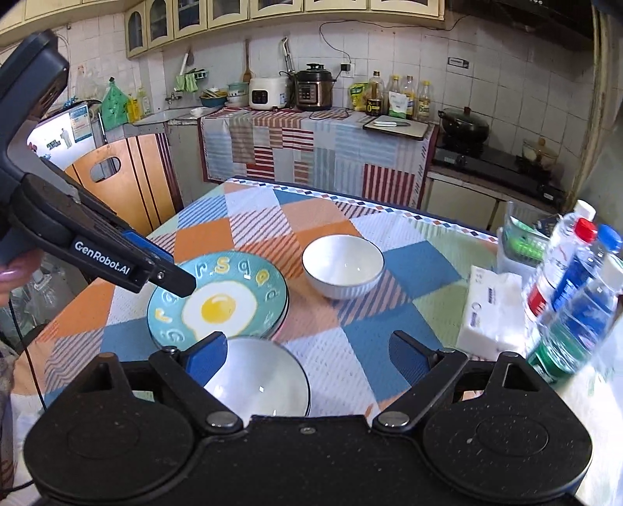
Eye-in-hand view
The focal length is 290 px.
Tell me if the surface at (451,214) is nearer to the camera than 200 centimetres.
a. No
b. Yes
b.
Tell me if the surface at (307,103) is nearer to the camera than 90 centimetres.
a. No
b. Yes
a.
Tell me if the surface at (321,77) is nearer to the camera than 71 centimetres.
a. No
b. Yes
a.
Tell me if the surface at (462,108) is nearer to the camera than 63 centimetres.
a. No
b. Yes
a.
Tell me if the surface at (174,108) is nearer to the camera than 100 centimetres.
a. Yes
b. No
b.
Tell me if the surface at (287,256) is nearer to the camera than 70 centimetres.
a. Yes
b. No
a.
